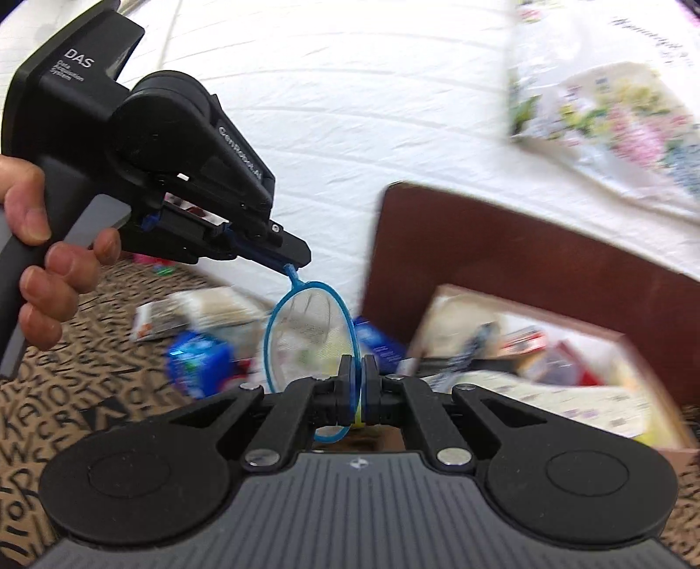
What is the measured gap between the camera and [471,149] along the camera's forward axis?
427 millimetres

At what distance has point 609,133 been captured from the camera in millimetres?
314

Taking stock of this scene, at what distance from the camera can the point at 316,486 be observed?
0.05 meters

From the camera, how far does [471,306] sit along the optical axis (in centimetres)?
39.5

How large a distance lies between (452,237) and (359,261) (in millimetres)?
157

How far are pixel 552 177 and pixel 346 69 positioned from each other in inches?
14.34

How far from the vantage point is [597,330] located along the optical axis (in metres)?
0.38

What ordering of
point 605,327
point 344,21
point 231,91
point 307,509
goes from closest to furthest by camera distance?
point 307,509 < point 605,327 < point 344,21 < point 231,91

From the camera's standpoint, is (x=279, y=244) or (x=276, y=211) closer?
(x=279, y=244)

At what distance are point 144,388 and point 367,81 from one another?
532mm

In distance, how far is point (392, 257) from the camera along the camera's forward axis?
1.616 feet

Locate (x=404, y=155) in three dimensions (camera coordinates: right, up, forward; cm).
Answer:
(6.9, 19.2, 46.4)

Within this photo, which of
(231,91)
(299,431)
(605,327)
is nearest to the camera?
(299,431)

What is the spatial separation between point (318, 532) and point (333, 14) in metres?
0.65

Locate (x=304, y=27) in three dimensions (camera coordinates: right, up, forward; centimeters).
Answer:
(-9.8, 46.4, 45.5)

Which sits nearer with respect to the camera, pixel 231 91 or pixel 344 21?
pixel 344 21

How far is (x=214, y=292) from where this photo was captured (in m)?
0.37

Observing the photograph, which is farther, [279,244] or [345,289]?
[345,289]

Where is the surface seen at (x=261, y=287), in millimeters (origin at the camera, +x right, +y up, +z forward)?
(-188, -8, 613)

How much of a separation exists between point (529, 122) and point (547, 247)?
172 mm

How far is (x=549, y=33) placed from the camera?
0.29 m

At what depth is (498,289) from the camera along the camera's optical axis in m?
0.44
